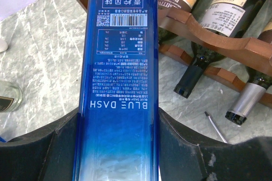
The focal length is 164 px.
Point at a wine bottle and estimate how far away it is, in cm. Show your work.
Location: (119, 75)
Edge pixels: (80, 90), (158, 90)
Size in pixels = 158 - 80 = 78 px
Real size ≈ 5.8 cm
Depth = focal length × real size / size in pixels = 164 × 5.8 / 78 = 12.2 cm
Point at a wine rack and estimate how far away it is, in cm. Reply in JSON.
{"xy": [226, 39], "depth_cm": 19.6}
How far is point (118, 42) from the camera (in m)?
0.130
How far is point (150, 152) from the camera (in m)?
0.111
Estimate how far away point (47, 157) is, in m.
0.076
